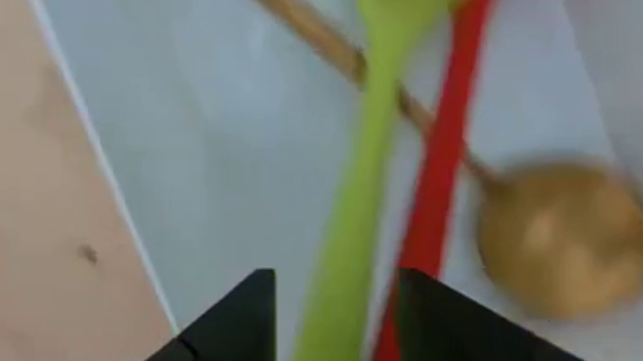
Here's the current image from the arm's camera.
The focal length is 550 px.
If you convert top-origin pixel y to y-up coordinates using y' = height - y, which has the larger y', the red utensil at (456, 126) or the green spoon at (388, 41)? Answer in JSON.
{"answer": "the green spoon"}
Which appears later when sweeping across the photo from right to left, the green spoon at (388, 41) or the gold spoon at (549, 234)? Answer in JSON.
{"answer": "the green spoon"}
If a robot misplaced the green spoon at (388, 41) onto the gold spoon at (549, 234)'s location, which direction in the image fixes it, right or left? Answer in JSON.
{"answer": "left"}
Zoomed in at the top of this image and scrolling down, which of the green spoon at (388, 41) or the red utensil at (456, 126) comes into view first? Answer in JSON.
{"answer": "the green spoon"}
